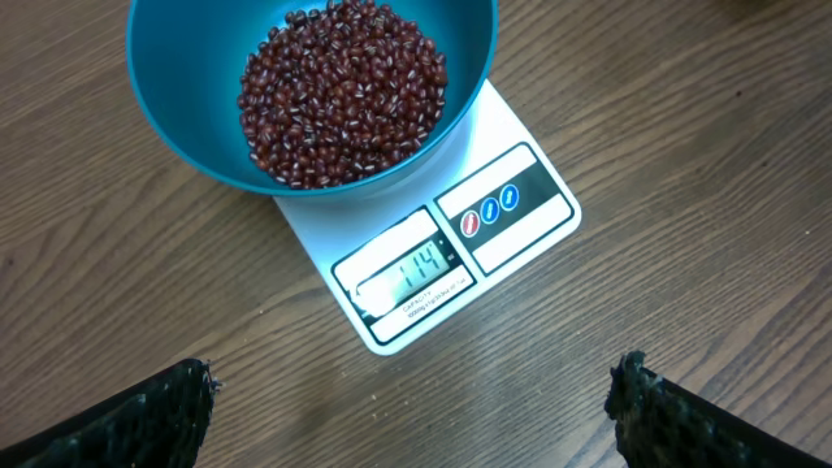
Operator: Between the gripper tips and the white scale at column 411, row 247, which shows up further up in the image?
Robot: the white scale at column 411, row 247
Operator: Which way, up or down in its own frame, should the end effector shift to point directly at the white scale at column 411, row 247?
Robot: down
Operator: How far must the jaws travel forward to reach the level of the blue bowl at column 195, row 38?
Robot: 6.8 in
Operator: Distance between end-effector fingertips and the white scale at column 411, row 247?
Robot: 6.2 in
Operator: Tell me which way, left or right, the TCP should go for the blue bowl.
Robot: left
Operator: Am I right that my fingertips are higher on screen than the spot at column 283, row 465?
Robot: yes
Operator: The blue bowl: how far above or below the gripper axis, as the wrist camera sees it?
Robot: 2.7 in up
